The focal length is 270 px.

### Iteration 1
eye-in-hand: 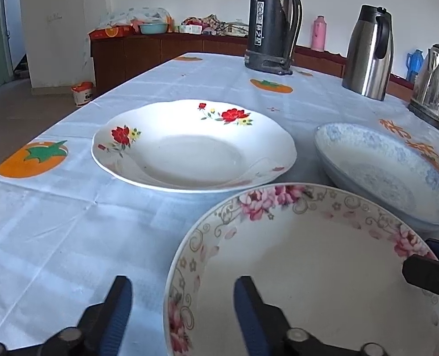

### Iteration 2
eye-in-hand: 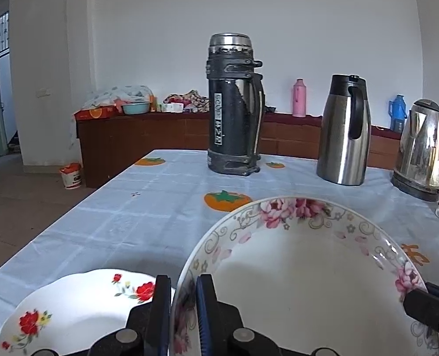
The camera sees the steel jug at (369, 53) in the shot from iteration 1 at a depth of 57.2 centimeters.
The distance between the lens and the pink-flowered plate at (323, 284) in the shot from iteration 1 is 14.3 centimeters.
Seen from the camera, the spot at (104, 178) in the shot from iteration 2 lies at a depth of 265.3 centimeters.
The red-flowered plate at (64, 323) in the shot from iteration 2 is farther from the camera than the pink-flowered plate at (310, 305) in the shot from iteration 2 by 4.6 centimeters.
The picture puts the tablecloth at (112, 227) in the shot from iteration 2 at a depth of 39.1 centimeters.
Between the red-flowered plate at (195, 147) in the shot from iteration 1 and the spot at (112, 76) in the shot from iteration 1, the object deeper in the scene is the spot at (112, 76) in the shot from iteration 1.
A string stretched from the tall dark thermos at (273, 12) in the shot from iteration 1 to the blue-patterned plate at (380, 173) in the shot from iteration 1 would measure 50.6 centimeters.
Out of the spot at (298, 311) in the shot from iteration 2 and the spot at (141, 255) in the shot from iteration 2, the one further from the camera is the spot at (141, 255) in the shot from iteration 2.
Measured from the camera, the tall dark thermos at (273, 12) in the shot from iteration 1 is 57.2 centimeters away.
